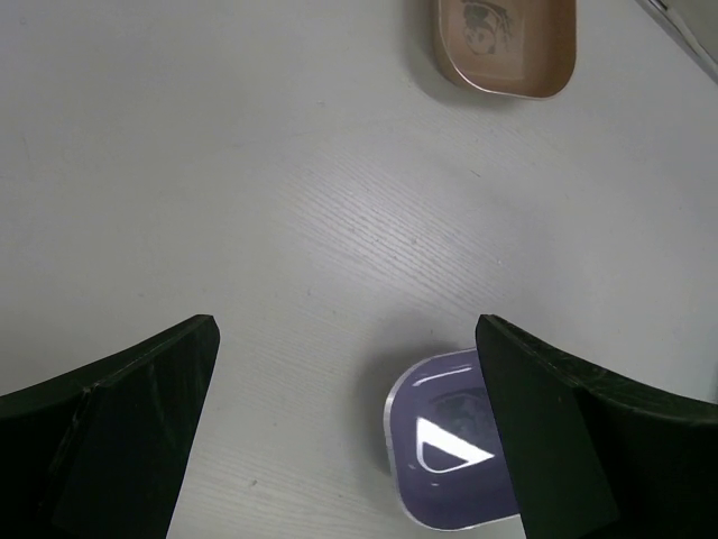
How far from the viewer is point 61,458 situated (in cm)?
7.3

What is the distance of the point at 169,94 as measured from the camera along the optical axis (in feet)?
0.981

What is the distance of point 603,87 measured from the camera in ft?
1.466

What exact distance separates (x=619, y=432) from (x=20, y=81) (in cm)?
35.2

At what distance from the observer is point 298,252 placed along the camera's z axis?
0.334 meters

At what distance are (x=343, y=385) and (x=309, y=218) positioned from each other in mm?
134

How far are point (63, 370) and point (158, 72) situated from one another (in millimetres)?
206

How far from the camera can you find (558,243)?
42.7 cm

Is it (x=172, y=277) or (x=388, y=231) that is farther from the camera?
(x=388, y=231)

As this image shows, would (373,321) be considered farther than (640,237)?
No

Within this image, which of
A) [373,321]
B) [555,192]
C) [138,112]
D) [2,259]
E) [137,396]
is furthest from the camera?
[555,192]

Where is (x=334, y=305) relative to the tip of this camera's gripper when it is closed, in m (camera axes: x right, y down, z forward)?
(-0.016, 0.007, 0.196)

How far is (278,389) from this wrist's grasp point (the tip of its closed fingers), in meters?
0.201

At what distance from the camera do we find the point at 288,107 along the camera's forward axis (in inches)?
12.96

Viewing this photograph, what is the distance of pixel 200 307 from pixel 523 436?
0.826 feet

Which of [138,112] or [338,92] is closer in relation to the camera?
[138,112]

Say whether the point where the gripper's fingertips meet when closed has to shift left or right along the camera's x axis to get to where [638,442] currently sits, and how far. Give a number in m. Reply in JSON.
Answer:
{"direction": "right", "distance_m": 0.047}

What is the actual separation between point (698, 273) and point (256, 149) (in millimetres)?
512

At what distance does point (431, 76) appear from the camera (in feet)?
1.226

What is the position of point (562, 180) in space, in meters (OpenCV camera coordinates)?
(0.197, -0.094, 0.428)

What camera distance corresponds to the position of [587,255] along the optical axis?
44.1 centimetres

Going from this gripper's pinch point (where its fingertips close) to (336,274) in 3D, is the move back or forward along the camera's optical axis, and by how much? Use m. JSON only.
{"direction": "forward", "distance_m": 0.196}

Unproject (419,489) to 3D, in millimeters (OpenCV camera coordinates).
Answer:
(47, 175, 359)

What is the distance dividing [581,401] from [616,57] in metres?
0.501

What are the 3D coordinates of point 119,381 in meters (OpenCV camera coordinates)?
(-0.051, 0.022, 0.091)

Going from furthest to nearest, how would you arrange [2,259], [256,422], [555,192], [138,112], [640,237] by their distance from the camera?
[640,237], [555,192], [256,422], [138,112], [2,259]

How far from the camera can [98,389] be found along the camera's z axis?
0.278 feet
